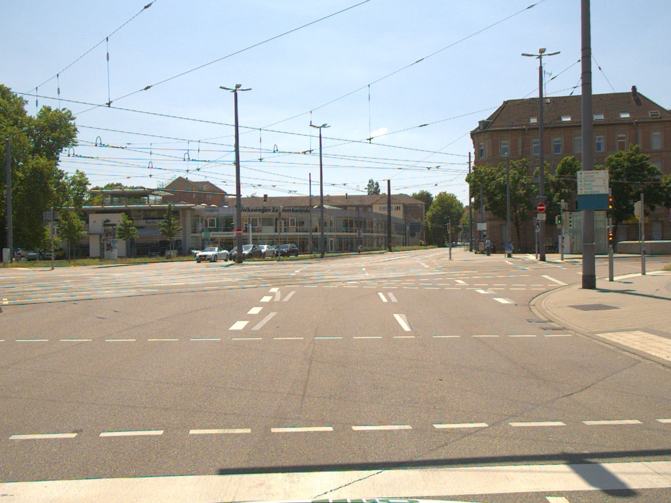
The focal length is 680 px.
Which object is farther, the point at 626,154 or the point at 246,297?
the point at 626,154

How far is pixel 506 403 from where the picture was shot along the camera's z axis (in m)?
6.76

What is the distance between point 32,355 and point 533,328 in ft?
29.2

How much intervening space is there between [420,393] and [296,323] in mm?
6617

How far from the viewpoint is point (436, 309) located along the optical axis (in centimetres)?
1673

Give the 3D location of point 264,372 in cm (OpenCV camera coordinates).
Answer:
(-88, 142, 837)

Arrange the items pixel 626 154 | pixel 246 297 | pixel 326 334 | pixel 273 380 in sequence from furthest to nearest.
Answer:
1. pixel 626 154
2. pixel 246 297
3. pixel 326 334
4. pixel 273 380

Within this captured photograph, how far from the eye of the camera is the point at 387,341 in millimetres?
11238

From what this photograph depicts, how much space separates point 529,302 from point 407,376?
11.3m

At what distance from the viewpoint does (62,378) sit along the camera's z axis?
7.95 meters

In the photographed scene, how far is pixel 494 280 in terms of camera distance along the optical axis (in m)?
27.0

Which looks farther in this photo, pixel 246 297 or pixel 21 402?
pixel 246 297

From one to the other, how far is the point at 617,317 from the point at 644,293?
5551mm

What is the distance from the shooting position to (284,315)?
49.9ft

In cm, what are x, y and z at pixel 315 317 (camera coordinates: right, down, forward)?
(-44, 138, 1496)

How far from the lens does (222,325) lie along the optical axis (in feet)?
43.7

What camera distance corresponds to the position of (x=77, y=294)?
69.2ft

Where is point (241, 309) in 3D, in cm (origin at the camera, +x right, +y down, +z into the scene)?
(-232, 135, 1668)

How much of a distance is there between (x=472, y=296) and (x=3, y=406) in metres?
15.4

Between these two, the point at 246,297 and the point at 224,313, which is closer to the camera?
the point at 224,313

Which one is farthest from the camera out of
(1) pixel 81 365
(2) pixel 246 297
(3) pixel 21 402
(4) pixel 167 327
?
(2) pixel 246 297

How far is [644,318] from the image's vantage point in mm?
13873

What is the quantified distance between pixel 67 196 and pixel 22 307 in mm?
63473
